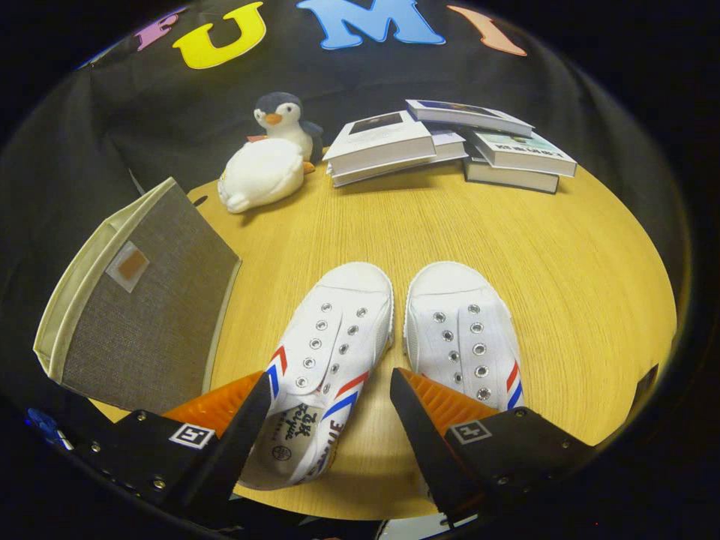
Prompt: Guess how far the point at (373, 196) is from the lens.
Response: 36.7 cm

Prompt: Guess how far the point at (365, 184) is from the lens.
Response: 39.3 cm

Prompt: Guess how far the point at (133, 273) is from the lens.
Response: 14.6 cm

